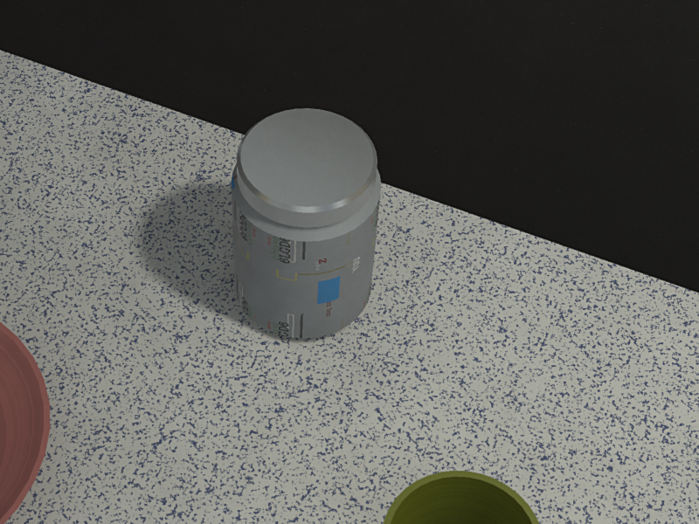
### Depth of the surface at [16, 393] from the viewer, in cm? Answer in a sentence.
The surface at [16, 393] has a depth from the camera of 69.2 cm.

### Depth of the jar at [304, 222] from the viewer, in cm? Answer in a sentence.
The jar at [304, 222] has a depth from the camera of 66.2 cm.

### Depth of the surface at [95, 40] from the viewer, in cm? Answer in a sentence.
The surface at [95, 40] has a depth from the camera of 129.2 cm.

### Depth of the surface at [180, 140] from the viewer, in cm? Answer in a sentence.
The surface at [180, 140] has a depth from the camera of 82.5 cm.

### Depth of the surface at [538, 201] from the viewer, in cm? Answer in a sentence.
The surface at [538, 201] has a depth from the camera of 121.0 cm.

